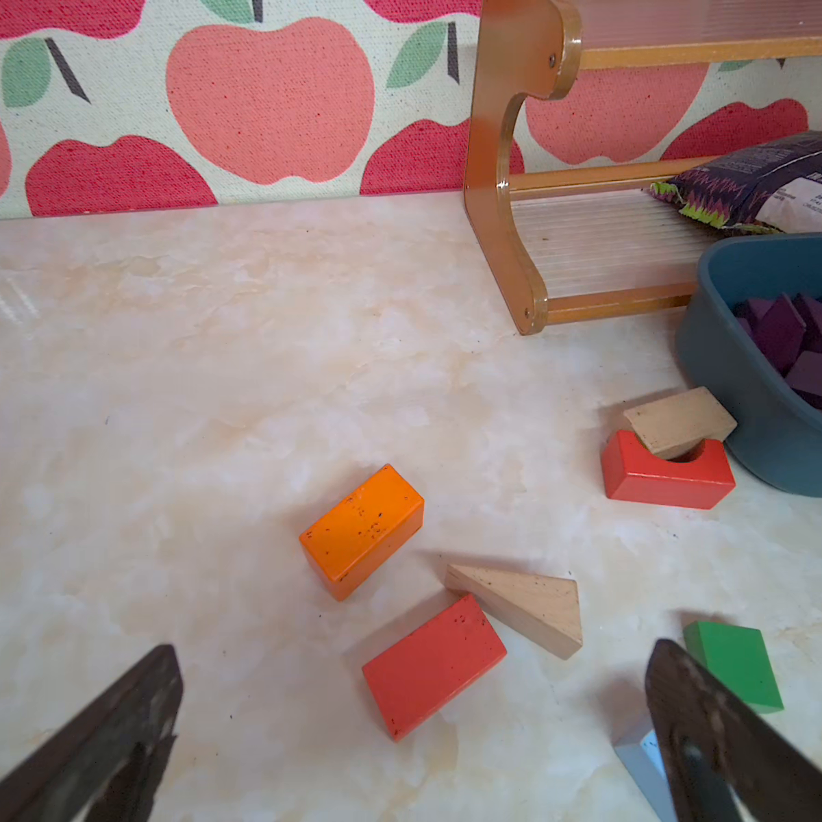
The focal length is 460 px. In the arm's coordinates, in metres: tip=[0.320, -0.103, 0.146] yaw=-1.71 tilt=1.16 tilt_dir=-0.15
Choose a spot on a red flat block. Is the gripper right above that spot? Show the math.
Red flat block: pixel (433, 665)
Spot straight below the gripper: (404, 734)
Offset right in the picture ≈ 0.014 m
Offset up in the picture ≈ 0.024 m
Picture right, in the arm's axes = (cos(yaw), sin(yaw)) = (cos(-1.71), sin(-1.71)) = (-0.139, -0.990)
Picture up, in the arm's axes = (-sin(yaw), cos(yaw)) = (0.990, -0.139)
Move = offset right × picture right + offset up × picture up = 0.014 × (-0.139, -0.990) + 0.024 × (0.990, -0.139) = (0.022, -0.017) m
New position = tip + move = (0.320, -0.103) + (0.022, -0.017) = (0.342, -0.120) m
Length of the move = √(0.022² + (-0.017)²) = 0.028 m
Lined up (within 0.02 m)? 0.028 ≥ 0.02, so no
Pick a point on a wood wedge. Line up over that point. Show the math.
Wood wedge: pixel (524, 605)
Spot straight below the gripper: (404, 734)
Offset right in the picture ≈ 0.055 m
Offset up in the picture ≈ 0.043 m
Picture right, in the arm's axes = (cos(yaw), sin(yaw)) = (cos(-1.71), sin(-1.71)) = (-0.139, -0.990)
Picture up, in the arm's axes = (-sin(yaw), cos(yaw)) = (0.990, -0.139)
Move = offset right × picture right + offset up × picture up = 0.055 × (-0.139, -0.990) + 0.043 × (0.990, -0.139) = (0.035, -0.060) m
New position = tip + move = (0.320, -0.103) + (0.035, -0.060) = (0.355, -0.163) m
Length of the move = √(0.035² + (-0.060)²) = 0.069 m
Lined up already (within 0.02 m)? 0.069 ≥ 0.02, so no
